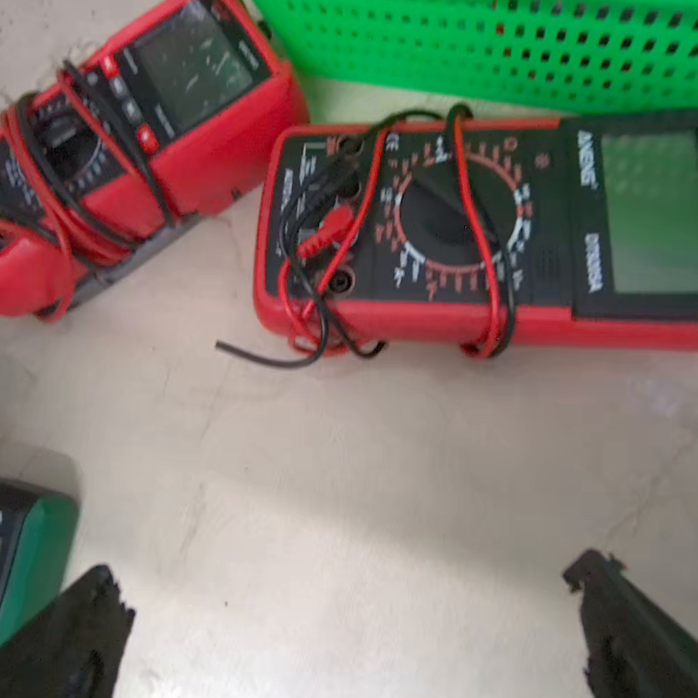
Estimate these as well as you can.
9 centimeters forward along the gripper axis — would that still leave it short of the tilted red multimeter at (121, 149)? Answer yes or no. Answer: Yes.
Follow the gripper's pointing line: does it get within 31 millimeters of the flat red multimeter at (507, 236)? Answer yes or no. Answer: No.
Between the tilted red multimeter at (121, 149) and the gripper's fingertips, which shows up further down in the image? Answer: The gripper's fingertips.
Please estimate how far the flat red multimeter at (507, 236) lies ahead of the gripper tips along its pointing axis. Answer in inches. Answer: 4.4 inches.
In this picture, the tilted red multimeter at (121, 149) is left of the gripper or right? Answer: Left.
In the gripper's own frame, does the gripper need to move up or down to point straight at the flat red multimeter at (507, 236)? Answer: Up.
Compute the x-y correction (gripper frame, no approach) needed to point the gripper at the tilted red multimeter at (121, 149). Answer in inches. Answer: 3.9 inches left; 2.4 inches up.
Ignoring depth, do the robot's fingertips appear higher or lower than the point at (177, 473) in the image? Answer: Lower.
